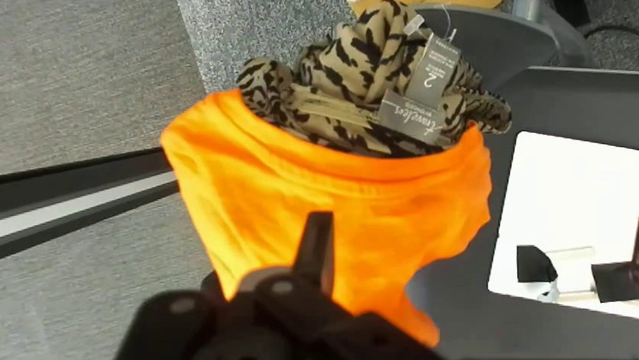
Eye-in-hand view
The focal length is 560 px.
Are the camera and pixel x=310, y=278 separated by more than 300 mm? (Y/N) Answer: N
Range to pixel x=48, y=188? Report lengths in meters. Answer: roughly 0.803 m
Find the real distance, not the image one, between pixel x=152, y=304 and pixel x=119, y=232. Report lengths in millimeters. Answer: roughly 1606 mm
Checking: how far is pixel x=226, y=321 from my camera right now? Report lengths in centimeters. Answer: roughly 11.6 cm
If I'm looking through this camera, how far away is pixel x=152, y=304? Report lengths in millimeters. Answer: roughly 112 mm
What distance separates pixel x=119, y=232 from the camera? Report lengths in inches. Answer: roughly 64.1 in
